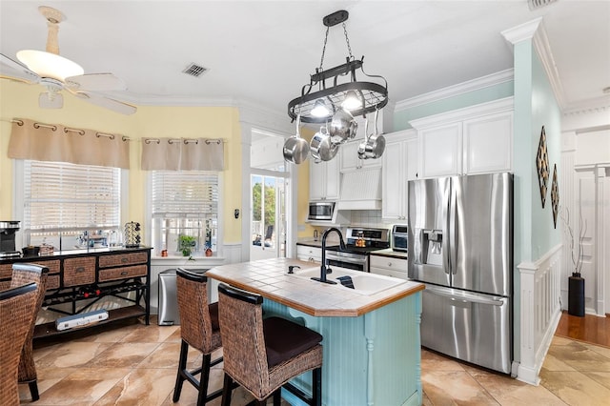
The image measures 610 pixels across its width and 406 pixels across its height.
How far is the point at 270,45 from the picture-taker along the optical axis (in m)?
2.87

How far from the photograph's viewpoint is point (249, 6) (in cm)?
231

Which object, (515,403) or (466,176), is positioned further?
(466,176)

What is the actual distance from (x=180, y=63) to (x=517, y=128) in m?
3.27

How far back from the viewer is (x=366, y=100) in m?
2.38

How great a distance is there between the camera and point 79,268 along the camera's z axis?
3.38 metres

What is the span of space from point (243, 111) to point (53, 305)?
327cm

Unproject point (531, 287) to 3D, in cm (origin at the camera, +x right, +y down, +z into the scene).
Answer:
(188, 70, 260)

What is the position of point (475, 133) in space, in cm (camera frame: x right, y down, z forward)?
(170, -69, 313)

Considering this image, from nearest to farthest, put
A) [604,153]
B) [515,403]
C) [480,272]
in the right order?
[515,403] < [480,272] < [604,153]

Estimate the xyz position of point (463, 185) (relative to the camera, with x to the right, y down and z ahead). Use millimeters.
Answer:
(1482, -165, 2918)

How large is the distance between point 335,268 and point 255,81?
2.37 m

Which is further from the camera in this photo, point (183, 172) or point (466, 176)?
point (183, 172)

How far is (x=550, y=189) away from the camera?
3482 millimetres

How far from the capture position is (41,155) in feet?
11.5

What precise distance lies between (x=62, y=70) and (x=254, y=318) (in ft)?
6.90

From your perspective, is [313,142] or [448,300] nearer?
[313,142]

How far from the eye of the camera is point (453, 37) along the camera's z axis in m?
2.74

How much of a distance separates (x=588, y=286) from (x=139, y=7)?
6199 millimetres

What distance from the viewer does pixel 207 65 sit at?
10.8ft

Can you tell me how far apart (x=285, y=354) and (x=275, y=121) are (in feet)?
12.0

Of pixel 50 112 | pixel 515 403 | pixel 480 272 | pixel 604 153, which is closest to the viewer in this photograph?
pixel 515 403

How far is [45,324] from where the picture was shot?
11.3 feet
